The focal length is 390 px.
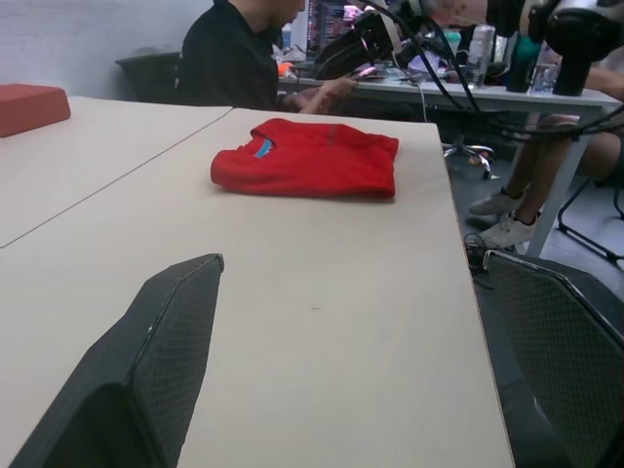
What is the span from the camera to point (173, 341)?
0.223ft

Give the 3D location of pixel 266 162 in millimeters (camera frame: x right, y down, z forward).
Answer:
(-51, -82, 452)

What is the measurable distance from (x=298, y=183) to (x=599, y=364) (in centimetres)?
36.8

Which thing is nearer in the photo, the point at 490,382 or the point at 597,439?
the point at 597,439

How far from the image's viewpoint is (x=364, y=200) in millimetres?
415

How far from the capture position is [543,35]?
393 mm

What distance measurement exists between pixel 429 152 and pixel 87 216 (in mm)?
445

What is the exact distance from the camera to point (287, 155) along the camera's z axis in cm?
47.7

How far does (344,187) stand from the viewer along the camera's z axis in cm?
41.1

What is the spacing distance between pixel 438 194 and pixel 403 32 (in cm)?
19.1

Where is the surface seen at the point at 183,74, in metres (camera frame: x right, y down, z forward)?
(-0.323, -0.405, 0.987)

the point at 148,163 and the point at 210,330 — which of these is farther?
the point at 148,163

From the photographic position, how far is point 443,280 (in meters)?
0.300

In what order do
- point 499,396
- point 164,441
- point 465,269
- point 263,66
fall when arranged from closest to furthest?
point 164,441, point 499,396, point 465,269, point 263,66

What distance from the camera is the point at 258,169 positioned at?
432 millimetres

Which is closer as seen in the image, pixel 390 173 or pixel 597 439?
pixel 597 439

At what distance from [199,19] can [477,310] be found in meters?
0.998

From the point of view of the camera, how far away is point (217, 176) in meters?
0.424

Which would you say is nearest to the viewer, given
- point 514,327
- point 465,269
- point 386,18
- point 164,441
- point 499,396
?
point 164,441

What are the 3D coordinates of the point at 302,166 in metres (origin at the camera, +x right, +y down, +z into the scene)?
(-0.009, -0.077, 0.450)

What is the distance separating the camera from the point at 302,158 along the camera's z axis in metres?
0.468

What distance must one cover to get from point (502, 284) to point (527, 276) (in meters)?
0.011
